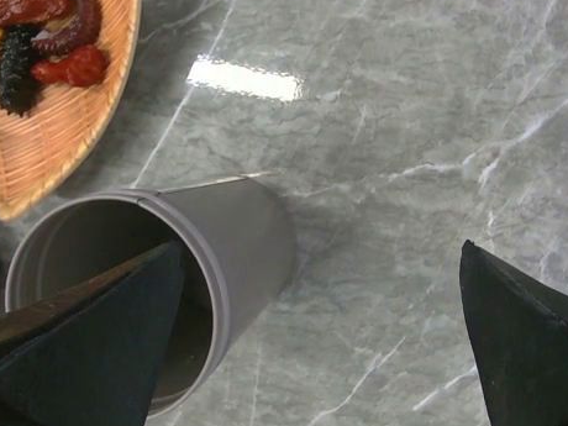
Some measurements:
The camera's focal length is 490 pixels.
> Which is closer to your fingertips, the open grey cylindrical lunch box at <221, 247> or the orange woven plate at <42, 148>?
the open grey cylindrical lunch box
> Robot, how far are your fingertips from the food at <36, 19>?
about 31.9 centimeters
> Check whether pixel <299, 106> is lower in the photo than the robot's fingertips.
no
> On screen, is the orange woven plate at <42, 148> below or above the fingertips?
above
